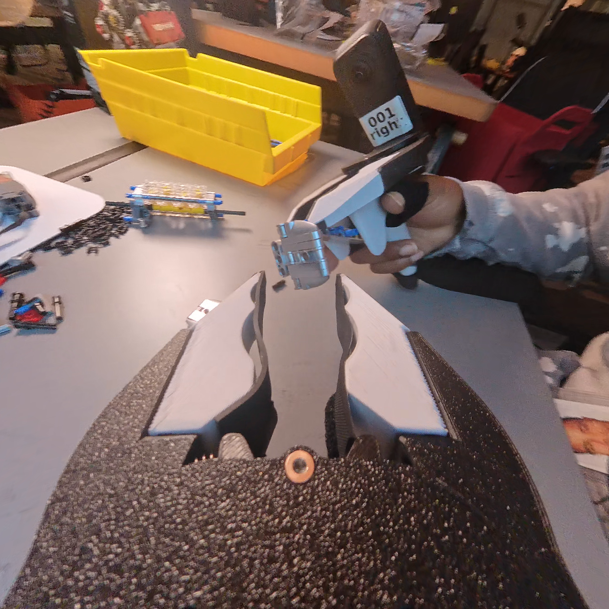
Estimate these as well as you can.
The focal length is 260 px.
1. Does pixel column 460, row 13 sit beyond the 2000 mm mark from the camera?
yes
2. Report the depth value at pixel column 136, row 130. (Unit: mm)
404 mm
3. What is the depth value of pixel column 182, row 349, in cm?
8.6 cm
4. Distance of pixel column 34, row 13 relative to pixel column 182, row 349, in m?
2.156 m
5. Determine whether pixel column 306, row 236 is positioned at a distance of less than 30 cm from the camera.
yes
